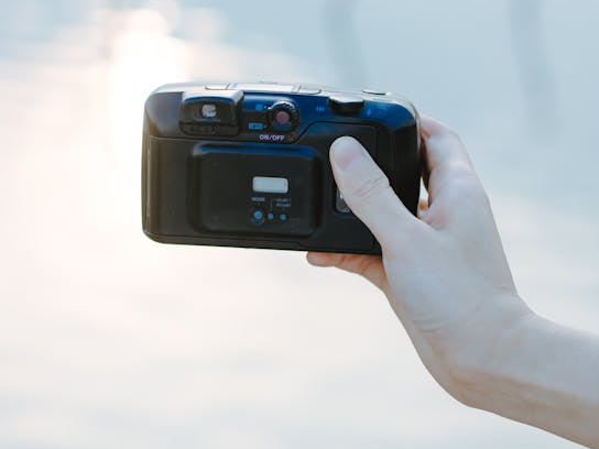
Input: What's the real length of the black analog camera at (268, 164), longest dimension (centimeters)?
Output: 12.7 centimetres
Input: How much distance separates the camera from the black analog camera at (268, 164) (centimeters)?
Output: 107.0 centimetres
